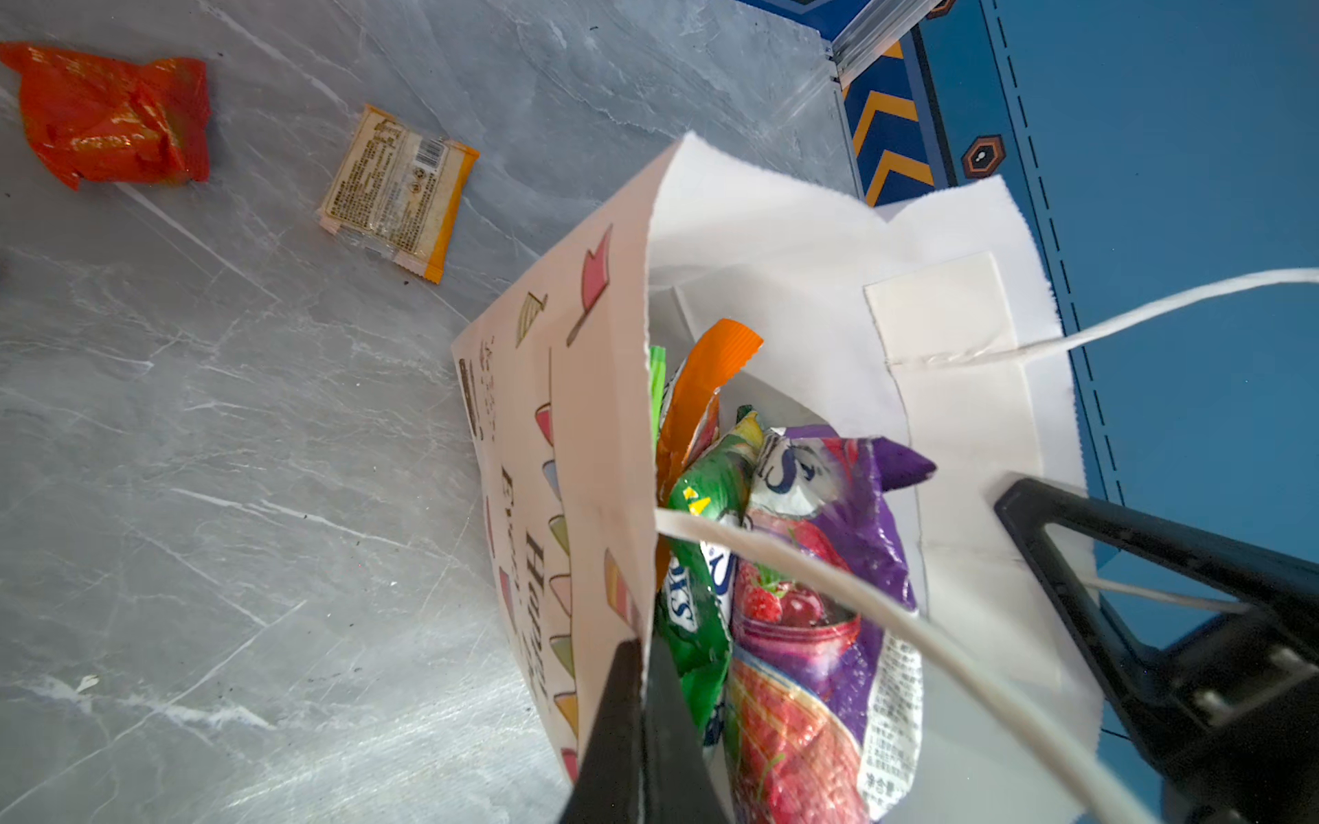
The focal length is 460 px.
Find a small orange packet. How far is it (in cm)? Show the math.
Pixel: (396, 191)
Endpoints: (378, 248), (424, 137)
Size in pixels = √((424 − 378)² + (248 − 137)²) = 120 px
Real size ≈ 8.3 cm
Distance = focal length × real size ÷ size in pixels = 460 × 8.3 ÷ 120 = 31.8 cm
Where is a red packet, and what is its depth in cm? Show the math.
Pixel: (114, 114)
Endpoints: (102, 182), (106, 56)
Size in pixels = √((106 − 102)² + (182 − 56)²) = 126 px
Real size ≈ 6.9 cm
Distance = focal length × real size ÷ size in pixels = 460 × 6.9 ÷ 126 = 25.2 cm
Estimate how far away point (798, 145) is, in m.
0.552
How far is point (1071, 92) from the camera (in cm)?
47.1
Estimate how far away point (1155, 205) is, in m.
0.430
